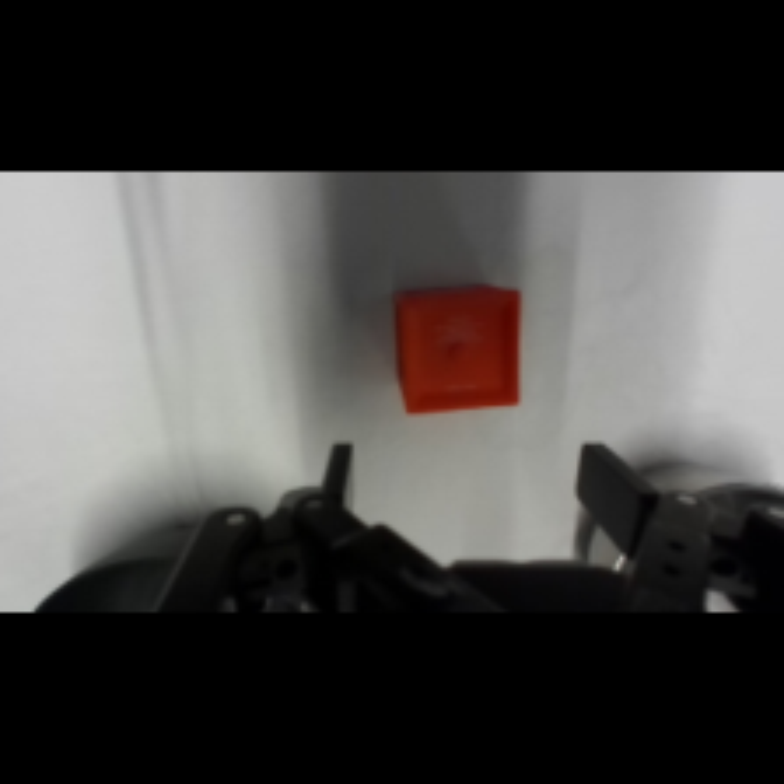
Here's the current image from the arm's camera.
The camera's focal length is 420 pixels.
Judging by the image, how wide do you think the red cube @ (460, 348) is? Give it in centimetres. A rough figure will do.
6

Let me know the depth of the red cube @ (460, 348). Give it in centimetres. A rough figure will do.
20

